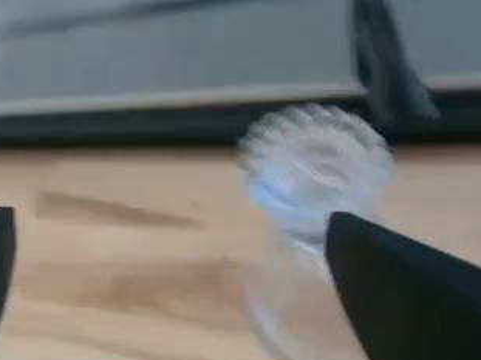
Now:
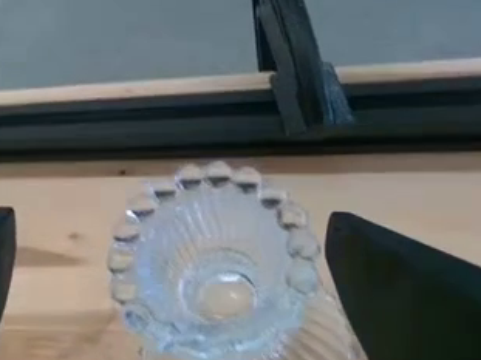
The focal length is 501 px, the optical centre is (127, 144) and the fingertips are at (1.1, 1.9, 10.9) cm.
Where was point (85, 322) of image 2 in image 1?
[201, 267]
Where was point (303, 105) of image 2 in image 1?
[393, 103]
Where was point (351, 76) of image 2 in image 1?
[444, 83]
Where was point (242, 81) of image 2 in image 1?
[340, 86]
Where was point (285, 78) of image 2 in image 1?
[377, 82]
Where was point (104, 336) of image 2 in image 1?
[217, 277]
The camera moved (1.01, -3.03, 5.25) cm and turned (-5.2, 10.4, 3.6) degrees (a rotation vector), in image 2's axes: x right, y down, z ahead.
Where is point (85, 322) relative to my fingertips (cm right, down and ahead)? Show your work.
In image 1: (201, 267)
Lens distortion: small
Without the rotation = (201, 267) rotated by (5.2, -10.4, -3.6) degrees = (115, 217)
Parallax in y = 217 - 322 = -105 px
Pixels from centre = 217 - 144 = 73 px
Depth = (focal length * move down - pixels from centre * move ahead) / parallax = (501 * (-3.03) - 73 * 5.25) / (-105) = (-1518.03 - 383.25) / (-105) = -1901.28 / (-105) = 18.1 cm
Right of the camera = (x - centre x) * depth / focal length = (85 - 127) * 18.1 / 501 = -1.5 cm
Down from the camera = (y - centre y) * depth / focal length = (322 - 144) * 18.1 / 501 = 6.4 cm
From the fingertips = (right, down, depth) - fingertips = (-1.5, 6.4, 18.1) - (1.1, 1.9, 10.9) = (-2.6, 4.5, 7.2) cm
Between the fingers? no
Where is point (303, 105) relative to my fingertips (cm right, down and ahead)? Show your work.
In image 1: (393, 103)
Lens distortion: small
Without the rotation = (393, 103) rotated by (5.2, -10.4, -3.6) degrees = (284, 48)
Parallax in y = 48 - 105 = -57 px
Pixels from centre = 48 - 144 = -96 px
Depth = (focal length * move down - pixels from centre * move ahead) / parallax = (501 * (-3.03) - (-96) * 5.25) / (-57) = (-1518.03 - (-504)) / (-57) = -1014.03 / (-57) = 17.8 cm
Right of the camera = (x - centre x) * depth / focal length = (303 - 127) * 17.8 / 501 = 6.3 cm
Down from the camera = (y - centre y) * depth / focal length = (105 - 144) * 17.8 / 501 = -1.4 cm
From the fingertips = (right, down, depth) - fingertips = (6.3, -1.4, 17.8) - (1.1, 1.9, 10.9) = (5.2, -3.3, 6.9) cm
Between the fingers? no
